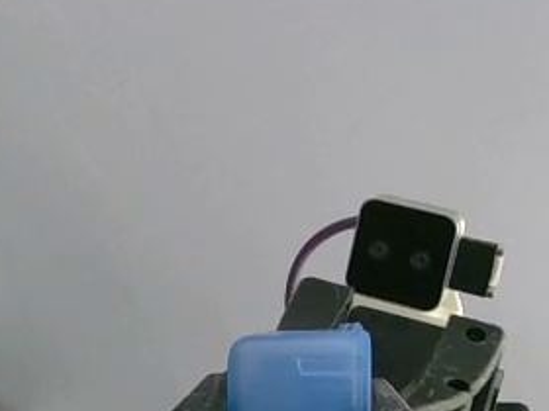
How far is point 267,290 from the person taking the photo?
2.452ft

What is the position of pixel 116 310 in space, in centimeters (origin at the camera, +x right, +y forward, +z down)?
(-15.5, 75.1, 10.4)

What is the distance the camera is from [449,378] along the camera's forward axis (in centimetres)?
24.4

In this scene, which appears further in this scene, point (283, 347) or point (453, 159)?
point (453, 159)

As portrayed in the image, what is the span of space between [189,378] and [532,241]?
1.198 feet

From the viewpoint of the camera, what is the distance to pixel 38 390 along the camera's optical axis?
76.1 cm

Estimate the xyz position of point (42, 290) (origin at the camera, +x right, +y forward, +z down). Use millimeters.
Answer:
(-226, 748, 84)

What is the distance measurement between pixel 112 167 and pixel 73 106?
0.065m

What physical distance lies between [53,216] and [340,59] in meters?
0.307

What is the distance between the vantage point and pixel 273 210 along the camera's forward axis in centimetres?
73.8

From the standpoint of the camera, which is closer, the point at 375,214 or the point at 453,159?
the point at 375,214

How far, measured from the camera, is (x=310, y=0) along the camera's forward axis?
2.350 feet

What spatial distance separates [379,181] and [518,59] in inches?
6.65

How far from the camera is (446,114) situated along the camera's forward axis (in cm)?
72.3

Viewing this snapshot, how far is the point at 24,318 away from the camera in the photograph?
2.462ft

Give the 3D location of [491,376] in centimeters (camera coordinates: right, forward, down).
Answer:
(7.5, 25.8, 5.9)

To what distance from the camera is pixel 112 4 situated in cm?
72.0

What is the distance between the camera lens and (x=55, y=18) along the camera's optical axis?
0.721 meters

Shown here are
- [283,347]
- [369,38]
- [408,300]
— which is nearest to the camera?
[283,347]

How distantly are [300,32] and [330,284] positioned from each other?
466 mm

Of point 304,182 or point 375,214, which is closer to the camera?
point 375,214

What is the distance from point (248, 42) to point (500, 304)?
1.146 ft

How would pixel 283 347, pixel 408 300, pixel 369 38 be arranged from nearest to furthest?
pixel 283 347
pixel 408 300
pixel 369 38
